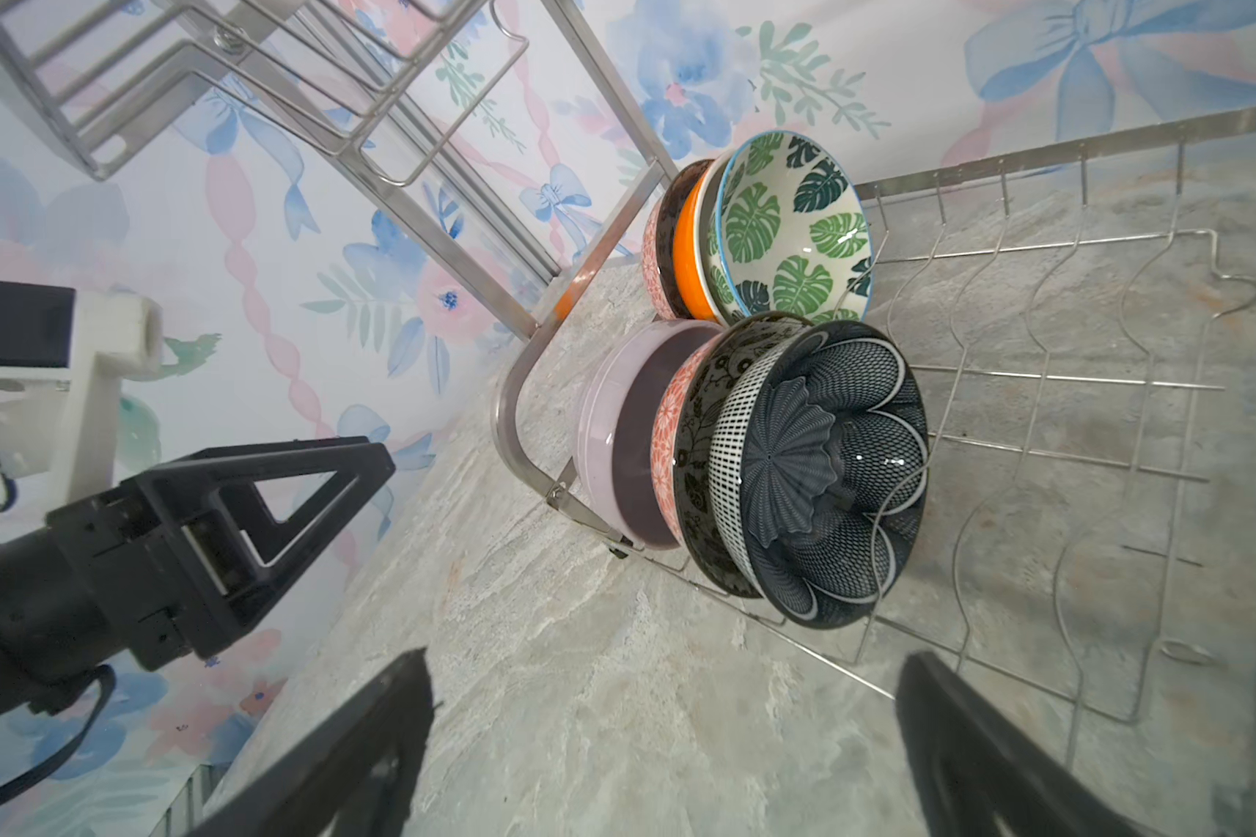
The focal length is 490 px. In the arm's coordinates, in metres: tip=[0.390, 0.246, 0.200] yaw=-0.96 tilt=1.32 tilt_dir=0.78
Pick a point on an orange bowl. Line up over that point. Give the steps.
Orange bowl: at (686, 248)
Where the gripper would land: (903, 814)
Offset right in the image: about -0.006 m
Offset up in the image: about 0.218 m
Image right, in the arm's axes = (cos(yaw), sin(yaw)) = (cos(-0.96), sin(-0.96)) = (0.574, -0.819)
Image up, in the arm's axes = (-sin(yaw), cos(yaw)) = (0.819, 0.574)
Move = offset right * image right + offset up * image up = -0.006 * (0.574, -0.819) + 0.218 * (0.819, 0.574) = (0.175, 0.130) m
Goal = tip + move = (0.390, 0.246) + (0.175, 0.130) = (0.565, 0.376) m
Length of the move = sqrt(0.175^2 + 0.130^2) = 0.218 m
Lined up before moving (within 0.02 m)? 0.218 >= 0.02, so no
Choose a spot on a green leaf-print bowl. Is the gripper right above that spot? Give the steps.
Green leaf-print bowl: at (789, 218)
Where the gripper would land: (903, 814)
Offset right in the image: about 0.047 m (measured parallel to the ground, though from here the point appears left of the landing spot)
Offset up in the image: about 0.277 m
Image right, in the arm's axes = (cos(yaw), sin(yaw)) = (cos(-0.96), sin(-0.96)) = (0.574, -0.819)
Image up, in the arm's axes = (-sin(yaw), cos(yaw)) = (0.819, 0.574)
Move = offset right * image right + offset up * image up = 0.047 * (0.574, -0.819) + 0.277 * (0.819, 0.574) = (0.254, 0.121) m
Goal = tip + move = (0.390, 0.246) + (0.254, 0.121) = (0.644, 0.367) m
Length of the move = sqrt(0.254^2 + 0.121^2) = 0.281 m
Lined up (within 0.02 m)? 0.281 >= 0.02, so no
